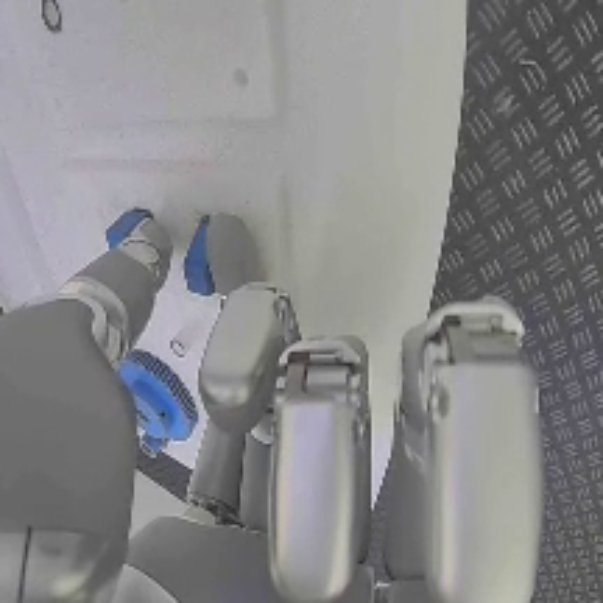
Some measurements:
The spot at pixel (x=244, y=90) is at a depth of 10.6 cm.
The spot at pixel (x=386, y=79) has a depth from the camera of 9.9 cm.
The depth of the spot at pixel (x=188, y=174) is 13.2 cm.
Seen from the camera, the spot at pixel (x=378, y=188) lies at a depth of 11.5 cm.
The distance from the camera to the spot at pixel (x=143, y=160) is 13.7 cm.
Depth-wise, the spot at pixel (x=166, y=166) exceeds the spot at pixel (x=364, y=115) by 2.8 cm.
